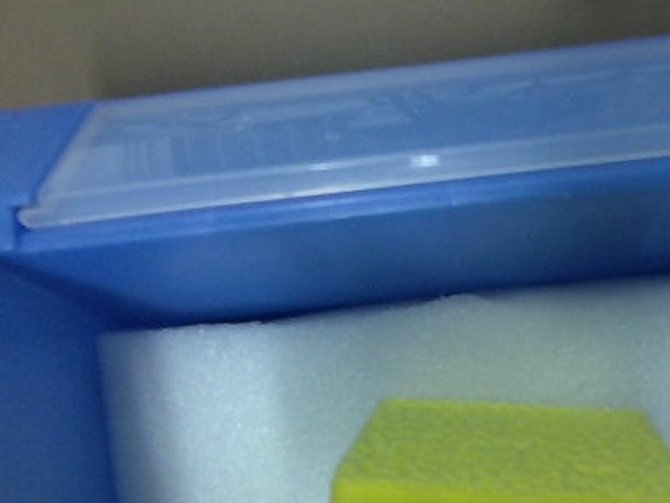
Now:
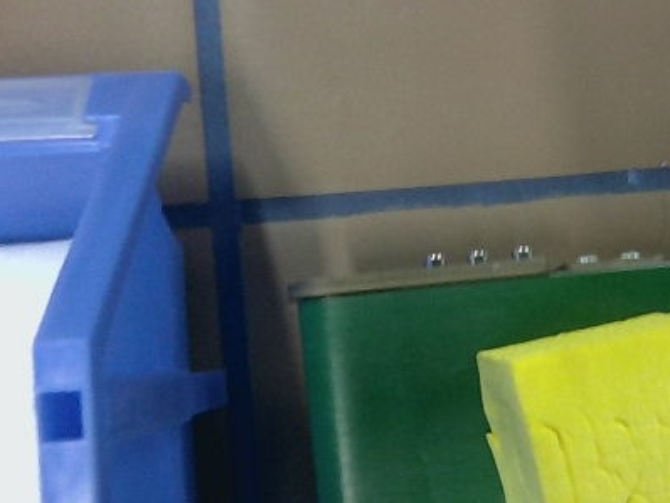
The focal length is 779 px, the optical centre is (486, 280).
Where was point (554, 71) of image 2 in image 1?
out of view
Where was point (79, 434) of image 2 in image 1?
out of view
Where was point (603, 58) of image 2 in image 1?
out of view
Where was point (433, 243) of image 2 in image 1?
out of view
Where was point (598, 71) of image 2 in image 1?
out of view
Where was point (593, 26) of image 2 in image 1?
out of view
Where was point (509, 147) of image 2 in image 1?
out of view
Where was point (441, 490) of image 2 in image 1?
out of view
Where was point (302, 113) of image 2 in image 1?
out of view
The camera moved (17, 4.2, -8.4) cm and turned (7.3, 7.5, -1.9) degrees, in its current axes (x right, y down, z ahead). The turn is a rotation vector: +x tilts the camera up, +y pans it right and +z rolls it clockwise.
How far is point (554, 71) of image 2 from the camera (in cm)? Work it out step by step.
In image 1: out of view, so can't triangulate
Depth by eye ≈ 32.5 cm
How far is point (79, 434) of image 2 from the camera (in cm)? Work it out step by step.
In image 1: out of view, so can't triangulate
Depth by eye ≈ 16.4 cm
